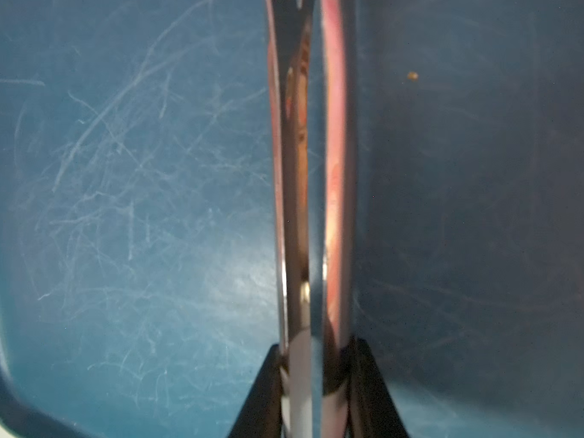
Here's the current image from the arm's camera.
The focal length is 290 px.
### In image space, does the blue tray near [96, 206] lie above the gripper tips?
Yes

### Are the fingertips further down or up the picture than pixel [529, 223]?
Down

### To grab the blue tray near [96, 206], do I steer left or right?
Left

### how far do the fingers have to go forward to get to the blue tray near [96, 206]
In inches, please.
1.8 inches

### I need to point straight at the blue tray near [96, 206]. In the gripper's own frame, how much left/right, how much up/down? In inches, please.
Left 3.8 inches, up 1.1 inches

